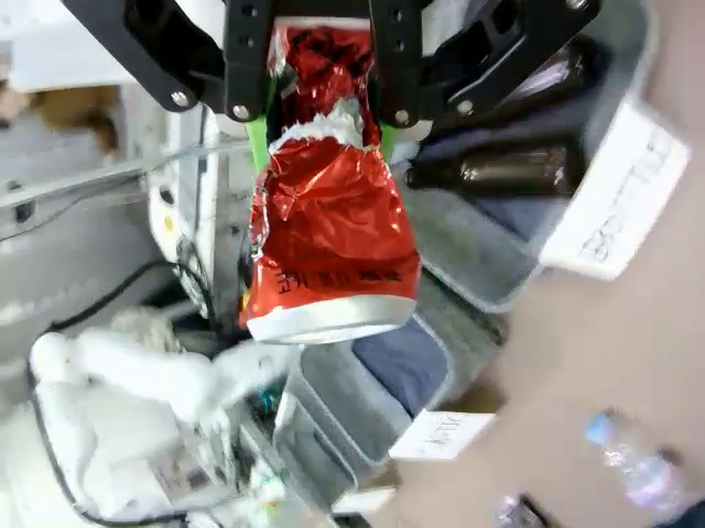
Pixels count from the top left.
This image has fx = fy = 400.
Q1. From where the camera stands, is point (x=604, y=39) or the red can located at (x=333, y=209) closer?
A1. red can located at (x=333, y=209)

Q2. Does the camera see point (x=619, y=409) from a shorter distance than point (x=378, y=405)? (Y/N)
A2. Y

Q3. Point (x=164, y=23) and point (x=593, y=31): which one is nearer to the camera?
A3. point (x=164, y=23)

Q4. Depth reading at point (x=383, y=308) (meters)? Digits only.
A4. 0.105

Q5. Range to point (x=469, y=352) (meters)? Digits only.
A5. 0.418

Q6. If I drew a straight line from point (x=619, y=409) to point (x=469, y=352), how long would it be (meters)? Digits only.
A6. 0.235

